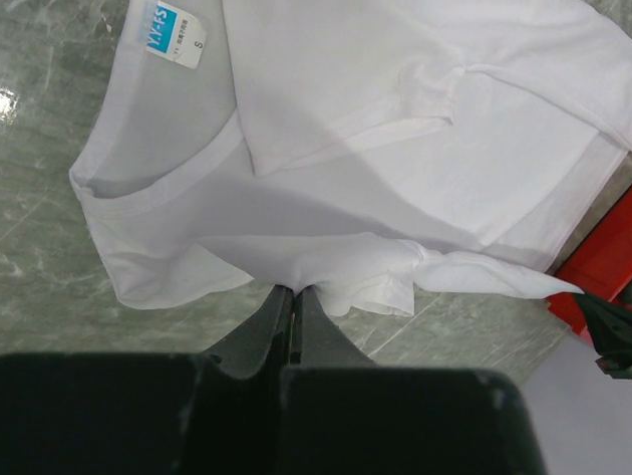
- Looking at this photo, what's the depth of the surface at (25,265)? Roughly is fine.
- ~23 centimetres.
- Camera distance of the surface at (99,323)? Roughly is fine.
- ~27 centimetres.
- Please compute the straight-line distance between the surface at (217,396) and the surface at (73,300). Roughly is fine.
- ~26 centimetres.
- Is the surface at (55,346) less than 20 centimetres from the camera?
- No.
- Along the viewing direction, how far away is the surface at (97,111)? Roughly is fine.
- ~21 centimetres.
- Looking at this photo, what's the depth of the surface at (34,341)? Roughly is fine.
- ~26 centimetres.
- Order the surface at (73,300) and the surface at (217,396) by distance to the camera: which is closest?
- The surface at (217,396).
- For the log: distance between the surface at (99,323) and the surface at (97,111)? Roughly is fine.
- ~15 centimetres.
